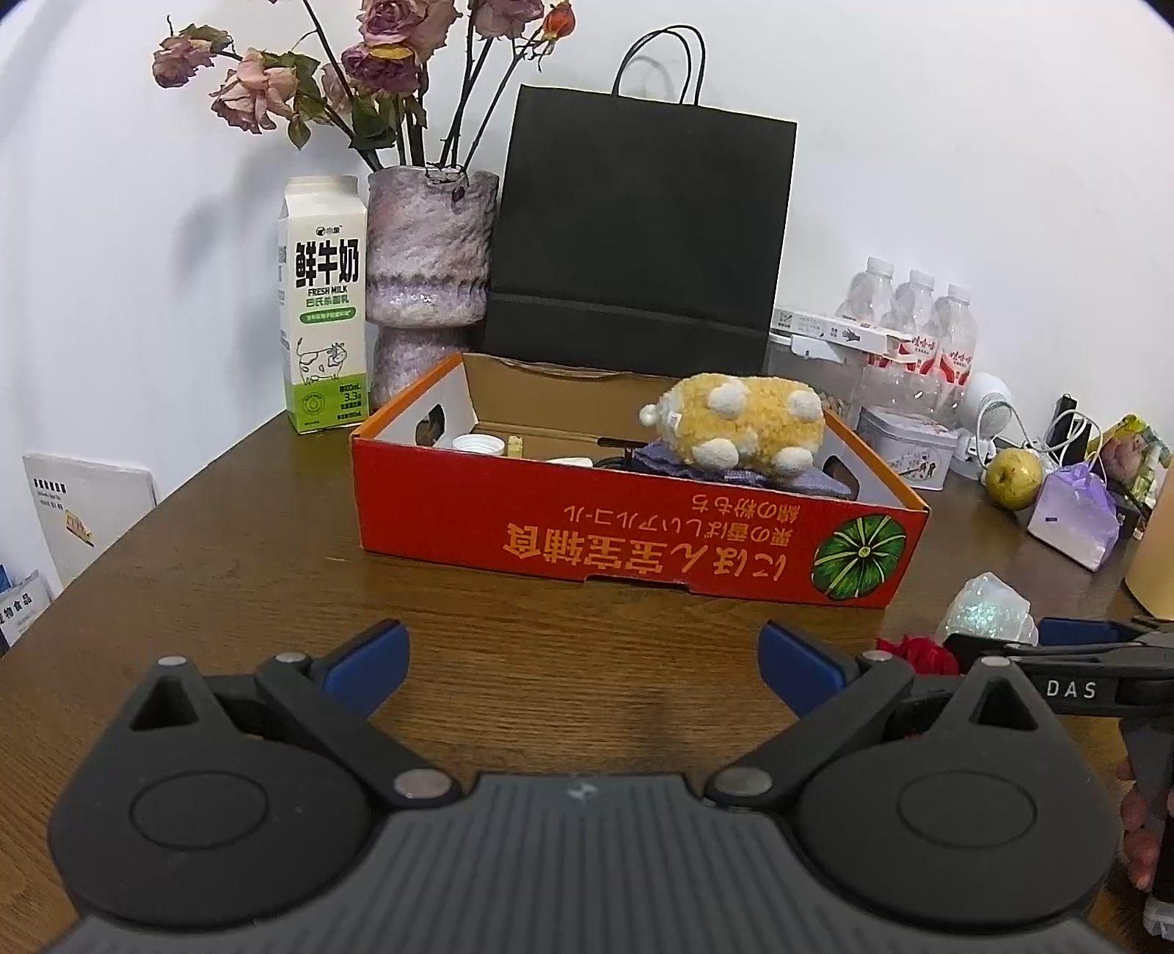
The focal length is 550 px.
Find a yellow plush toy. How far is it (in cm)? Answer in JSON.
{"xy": [719, 422], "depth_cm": 28.3}
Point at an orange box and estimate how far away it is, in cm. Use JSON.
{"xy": [515, 514], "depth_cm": 28.1}
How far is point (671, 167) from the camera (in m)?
0.41
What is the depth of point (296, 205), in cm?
37.4
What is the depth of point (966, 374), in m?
0.53
